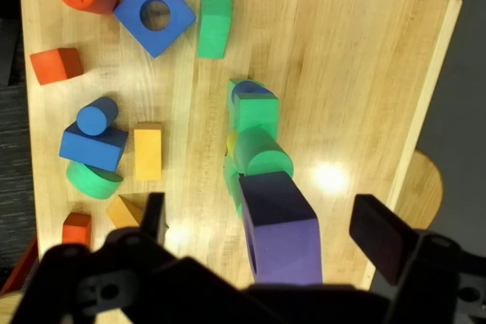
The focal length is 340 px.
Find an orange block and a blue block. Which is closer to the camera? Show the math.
Orange block: at (57, 62), depth ≈ 40.2 cm
Blue block: at (94, 150), depth ≈ 44.4 cm
Comparison: 40.2 < 44.4
Closer to the camera: orange block
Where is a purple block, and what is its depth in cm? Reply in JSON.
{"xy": [280, 221], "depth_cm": 19.1}
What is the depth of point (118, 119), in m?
0.506
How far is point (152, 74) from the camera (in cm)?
48.6
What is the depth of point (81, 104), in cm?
49.7
